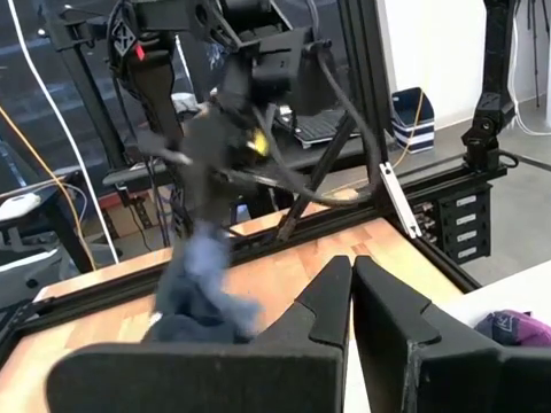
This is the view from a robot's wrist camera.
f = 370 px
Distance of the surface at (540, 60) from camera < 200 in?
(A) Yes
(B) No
(A) Yes
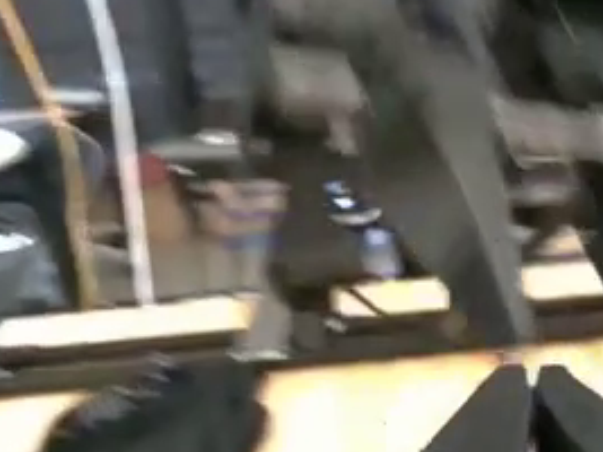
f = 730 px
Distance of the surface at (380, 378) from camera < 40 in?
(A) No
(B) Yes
(B) Yes
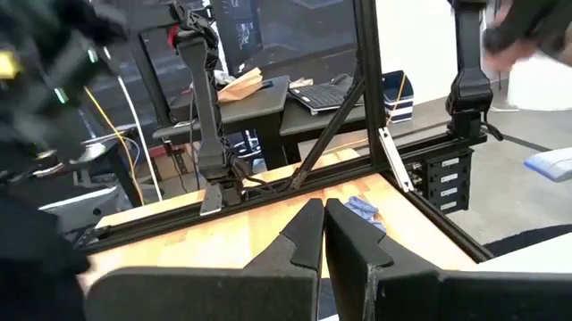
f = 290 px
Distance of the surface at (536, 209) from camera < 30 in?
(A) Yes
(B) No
(B) No
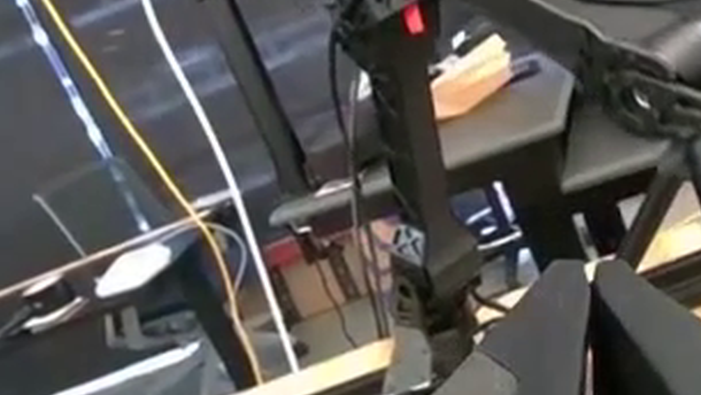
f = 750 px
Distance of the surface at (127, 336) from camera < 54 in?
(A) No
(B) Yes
(A) No
